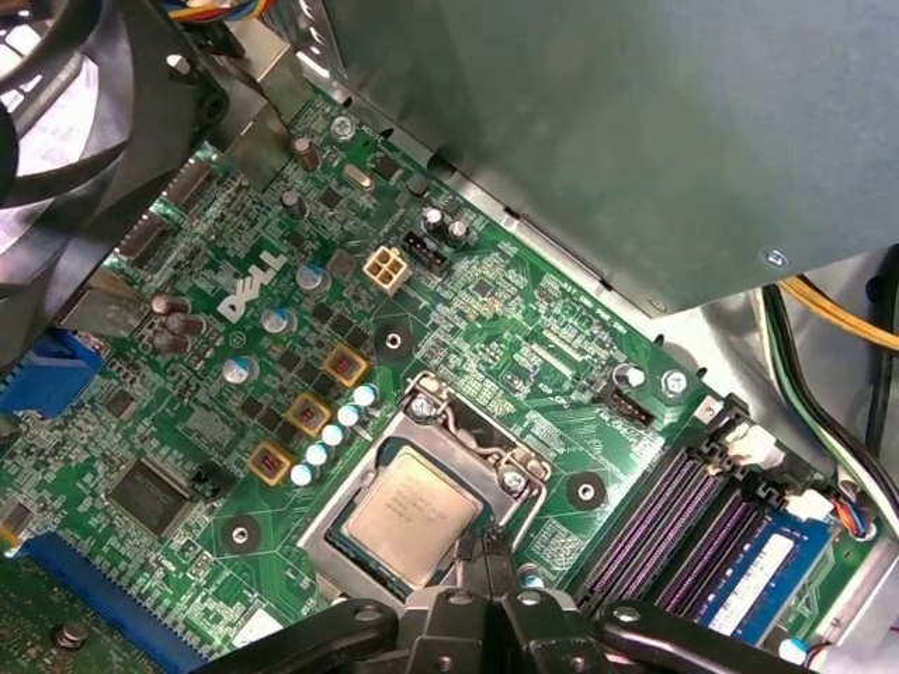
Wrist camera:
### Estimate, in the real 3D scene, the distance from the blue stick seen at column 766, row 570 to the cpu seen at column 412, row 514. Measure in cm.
approx 9.9 centimeters

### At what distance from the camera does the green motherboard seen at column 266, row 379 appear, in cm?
Depth: 17.4 centimeters.

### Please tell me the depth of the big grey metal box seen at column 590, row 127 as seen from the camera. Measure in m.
0.115 meters, roughly.

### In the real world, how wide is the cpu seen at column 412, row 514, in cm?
My estimate is 3.0 centimeters.

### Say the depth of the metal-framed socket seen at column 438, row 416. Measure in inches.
6.7 inches or so.

